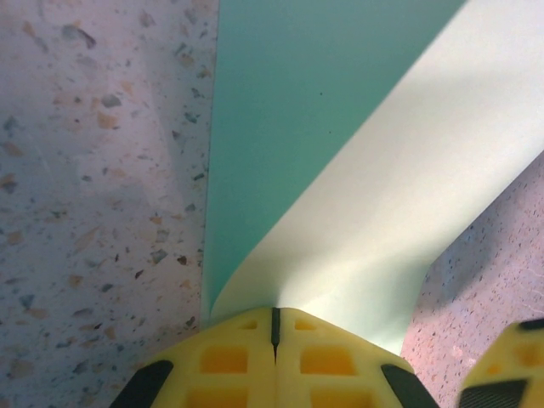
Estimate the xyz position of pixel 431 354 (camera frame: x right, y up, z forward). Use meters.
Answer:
(0.084, -0.079, 0.173)

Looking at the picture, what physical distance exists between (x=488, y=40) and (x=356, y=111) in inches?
2.83

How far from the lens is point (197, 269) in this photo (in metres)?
0.077

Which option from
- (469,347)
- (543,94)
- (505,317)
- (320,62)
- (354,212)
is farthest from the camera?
(505,317)

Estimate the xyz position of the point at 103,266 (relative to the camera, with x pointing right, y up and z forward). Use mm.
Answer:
(-33, -12, 64)

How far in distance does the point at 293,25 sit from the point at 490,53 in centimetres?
9.4

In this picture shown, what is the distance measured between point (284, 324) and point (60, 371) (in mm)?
47

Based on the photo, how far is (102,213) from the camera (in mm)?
62

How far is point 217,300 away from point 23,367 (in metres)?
0.039

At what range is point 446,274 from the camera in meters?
0.158

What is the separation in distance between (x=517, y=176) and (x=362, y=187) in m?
0.129

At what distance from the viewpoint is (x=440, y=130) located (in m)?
0.119

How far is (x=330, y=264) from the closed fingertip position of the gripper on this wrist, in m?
0.025

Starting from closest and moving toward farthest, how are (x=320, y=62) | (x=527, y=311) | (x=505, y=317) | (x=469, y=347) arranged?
(x=320, y=62) → (x=469, y=347) → (x=505, y=317) → (x=527, y=311)

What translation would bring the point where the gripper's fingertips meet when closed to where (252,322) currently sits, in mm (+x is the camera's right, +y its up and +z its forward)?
(-6, 6, -13)

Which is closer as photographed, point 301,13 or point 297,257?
point 301,13

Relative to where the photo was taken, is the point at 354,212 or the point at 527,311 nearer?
the point at 354,212

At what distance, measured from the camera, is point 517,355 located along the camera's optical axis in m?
0.121

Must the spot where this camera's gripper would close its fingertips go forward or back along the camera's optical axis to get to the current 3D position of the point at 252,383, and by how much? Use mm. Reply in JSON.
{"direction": "back", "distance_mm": 37}

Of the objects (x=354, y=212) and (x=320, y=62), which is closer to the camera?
(x=320, y=62)

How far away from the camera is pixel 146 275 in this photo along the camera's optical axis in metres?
0.070

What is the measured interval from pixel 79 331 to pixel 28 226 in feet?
0.077

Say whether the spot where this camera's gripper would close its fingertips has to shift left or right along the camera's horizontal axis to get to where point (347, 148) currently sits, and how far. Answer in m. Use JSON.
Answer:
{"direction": "right", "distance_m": 0.020}

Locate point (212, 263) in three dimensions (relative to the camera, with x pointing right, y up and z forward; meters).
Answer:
(-0.014, -0.014, 0.078)

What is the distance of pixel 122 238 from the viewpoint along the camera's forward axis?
65 millimetres

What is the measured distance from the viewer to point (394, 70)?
0.096 metres

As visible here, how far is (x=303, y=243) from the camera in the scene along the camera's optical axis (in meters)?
0.093
